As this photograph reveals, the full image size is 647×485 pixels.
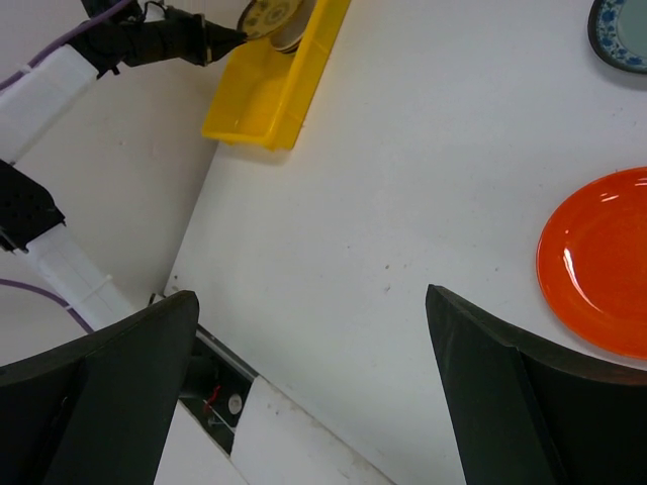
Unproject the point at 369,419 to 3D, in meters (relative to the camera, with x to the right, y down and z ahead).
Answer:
(0.048, 0.190, 0.434)

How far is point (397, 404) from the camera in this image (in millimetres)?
416

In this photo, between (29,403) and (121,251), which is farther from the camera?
(121,251)

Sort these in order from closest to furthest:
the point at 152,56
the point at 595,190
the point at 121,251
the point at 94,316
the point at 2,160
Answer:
the point at 595,190, the point at 2,160, the point at 94,316, the point at 152,56, the point at 121,251

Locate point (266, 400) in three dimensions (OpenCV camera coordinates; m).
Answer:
(-0.081, 0.213, 0.548)

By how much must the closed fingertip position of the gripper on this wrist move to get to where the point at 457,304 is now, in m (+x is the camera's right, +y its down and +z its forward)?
(0.044, -0.002, -0.030)

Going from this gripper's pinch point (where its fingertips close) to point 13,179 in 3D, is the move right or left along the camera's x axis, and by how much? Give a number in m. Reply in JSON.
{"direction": "left", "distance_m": 0.339}

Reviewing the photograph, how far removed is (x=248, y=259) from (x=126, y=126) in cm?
37.0

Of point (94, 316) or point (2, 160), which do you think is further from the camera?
point (94, 316)

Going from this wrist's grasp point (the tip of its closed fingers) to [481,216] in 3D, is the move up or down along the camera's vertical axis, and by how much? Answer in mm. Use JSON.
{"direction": "up", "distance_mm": 49}

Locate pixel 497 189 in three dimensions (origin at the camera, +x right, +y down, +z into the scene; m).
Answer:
(0.174, -0.057, 0.403)

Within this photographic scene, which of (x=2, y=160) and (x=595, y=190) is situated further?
(x=2, y=160)

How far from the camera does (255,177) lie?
71.6cm

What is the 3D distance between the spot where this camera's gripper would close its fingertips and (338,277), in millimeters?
372

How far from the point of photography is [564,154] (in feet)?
1.204

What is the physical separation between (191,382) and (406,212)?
403 mm

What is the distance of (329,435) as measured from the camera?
463mm

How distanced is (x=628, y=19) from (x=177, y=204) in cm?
78.3

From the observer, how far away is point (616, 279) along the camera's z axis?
1.026 feet

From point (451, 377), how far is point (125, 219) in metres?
0.809

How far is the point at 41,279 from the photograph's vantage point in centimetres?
72.0

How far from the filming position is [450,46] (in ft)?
1.612

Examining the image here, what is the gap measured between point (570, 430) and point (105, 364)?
0.091m

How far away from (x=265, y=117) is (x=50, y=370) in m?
0.721

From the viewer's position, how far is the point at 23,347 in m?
0.722

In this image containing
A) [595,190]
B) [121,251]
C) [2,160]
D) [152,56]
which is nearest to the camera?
[595,190]

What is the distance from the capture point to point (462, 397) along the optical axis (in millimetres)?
112
